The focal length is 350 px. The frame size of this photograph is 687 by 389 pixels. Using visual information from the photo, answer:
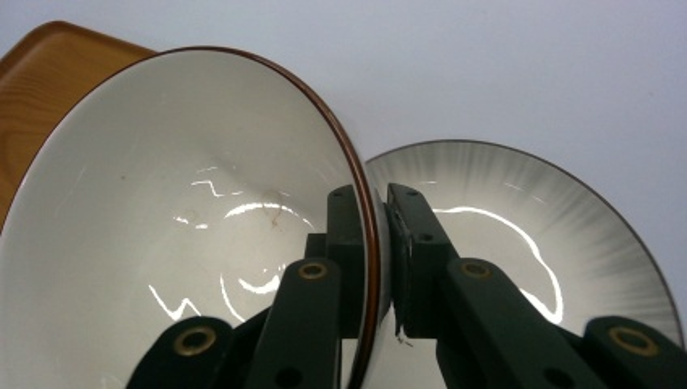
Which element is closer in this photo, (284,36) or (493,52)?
(493,52)

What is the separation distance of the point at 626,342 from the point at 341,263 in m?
0.05

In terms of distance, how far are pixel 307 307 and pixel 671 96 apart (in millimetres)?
278

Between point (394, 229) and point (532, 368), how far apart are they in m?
0.05

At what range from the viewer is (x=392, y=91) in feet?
0.86

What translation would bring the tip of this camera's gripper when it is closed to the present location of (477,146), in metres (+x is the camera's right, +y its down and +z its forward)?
(0.067, -0.033, 0.087)

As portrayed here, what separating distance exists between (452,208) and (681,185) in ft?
0.42

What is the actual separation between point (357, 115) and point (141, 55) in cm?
21.9

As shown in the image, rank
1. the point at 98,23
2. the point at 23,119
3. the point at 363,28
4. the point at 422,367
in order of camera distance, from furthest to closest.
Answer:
1. the point at 98,23
2. the point at 23,119
3. the point at 363,28
4. the point at 422,367

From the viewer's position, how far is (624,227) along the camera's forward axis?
6.56 inches

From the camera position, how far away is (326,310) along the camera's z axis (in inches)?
2.34

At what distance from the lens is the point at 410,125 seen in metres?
0.25

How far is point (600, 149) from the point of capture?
216mm

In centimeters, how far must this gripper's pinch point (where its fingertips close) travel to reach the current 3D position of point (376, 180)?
9.9

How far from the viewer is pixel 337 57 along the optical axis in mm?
285

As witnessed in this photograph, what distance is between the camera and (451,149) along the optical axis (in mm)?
204

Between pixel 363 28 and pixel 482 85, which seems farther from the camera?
pixel 363 28

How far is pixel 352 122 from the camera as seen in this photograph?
257 mm

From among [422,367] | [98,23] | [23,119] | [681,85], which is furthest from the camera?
[98,23]

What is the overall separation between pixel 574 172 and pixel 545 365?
0.670 ft

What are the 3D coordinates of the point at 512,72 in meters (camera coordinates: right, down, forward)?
(0.121, -0.087, 0.249)

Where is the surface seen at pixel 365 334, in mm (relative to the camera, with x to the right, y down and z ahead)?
(5, 30, 76)

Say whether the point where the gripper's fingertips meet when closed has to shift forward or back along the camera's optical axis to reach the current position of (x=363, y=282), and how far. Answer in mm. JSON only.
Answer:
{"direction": "back", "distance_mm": 35}

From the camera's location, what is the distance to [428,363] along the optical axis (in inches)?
7.17

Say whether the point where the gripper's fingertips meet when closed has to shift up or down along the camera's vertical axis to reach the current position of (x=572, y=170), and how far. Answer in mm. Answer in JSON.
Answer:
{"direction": "up", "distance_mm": 21}

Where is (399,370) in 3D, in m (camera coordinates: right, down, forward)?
(0.030, 0.092, 0.183)
